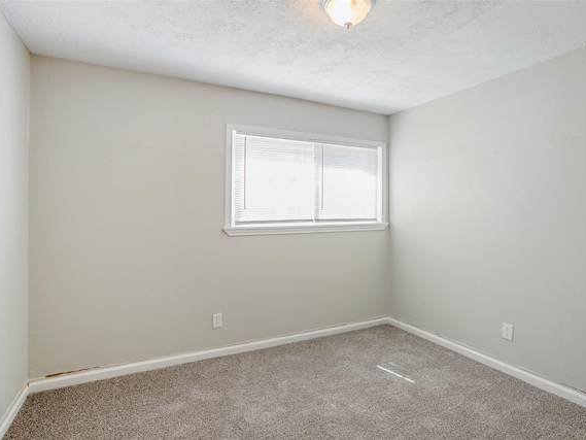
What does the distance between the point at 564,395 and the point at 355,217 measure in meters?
2.16

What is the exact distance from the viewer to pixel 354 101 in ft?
11.0

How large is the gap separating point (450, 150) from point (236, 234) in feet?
6.68

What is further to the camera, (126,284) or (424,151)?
(424,151)

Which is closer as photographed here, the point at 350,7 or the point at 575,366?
the point at 350,7

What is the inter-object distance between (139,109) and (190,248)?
1117 millimetres

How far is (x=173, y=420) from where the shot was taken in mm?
2092

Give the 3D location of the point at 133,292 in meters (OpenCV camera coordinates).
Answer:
(-1.20, 0.54, 2.71)

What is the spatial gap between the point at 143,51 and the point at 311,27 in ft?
3.67

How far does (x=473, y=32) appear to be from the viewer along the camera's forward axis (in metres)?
2.03

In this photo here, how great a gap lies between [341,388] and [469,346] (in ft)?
4.22

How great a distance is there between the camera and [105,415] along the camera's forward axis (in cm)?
215

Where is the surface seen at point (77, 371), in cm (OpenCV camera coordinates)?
(-151, 106, 254)

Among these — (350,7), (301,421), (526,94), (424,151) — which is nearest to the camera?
(350,7)

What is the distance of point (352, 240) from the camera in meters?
3.64

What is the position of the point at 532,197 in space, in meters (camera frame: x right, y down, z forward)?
(1.73, -0.16, 2.53)

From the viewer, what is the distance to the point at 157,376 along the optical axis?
8.64 feet

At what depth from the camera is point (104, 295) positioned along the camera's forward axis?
262cm

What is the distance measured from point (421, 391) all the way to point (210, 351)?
165 centimetres

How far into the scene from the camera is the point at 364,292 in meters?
3.71

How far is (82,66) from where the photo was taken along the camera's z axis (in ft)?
8.29

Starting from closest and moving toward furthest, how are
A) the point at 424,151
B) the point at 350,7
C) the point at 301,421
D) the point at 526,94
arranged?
the point at 350,7 → the point at 301,421 → the point at 526,94 → the point at 424,151
